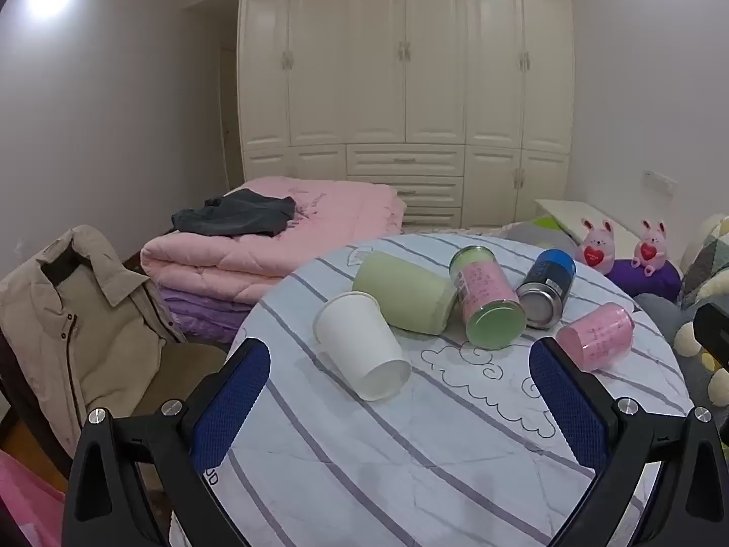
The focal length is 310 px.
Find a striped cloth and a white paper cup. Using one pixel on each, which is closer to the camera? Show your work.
Striped cloth: at (459, 473), depth: about 18.7 cm
White paper cup: at (350, 326), depth: about 26.9 cm
Depths: 18.7 < 26.9
Answer: striped cloth
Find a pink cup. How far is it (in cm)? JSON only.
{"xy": [600, 338], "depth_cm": 24.7}
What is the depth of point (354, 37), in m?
1.688
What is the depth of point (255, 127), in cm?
194.9
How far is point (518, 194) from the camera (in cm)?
207.5
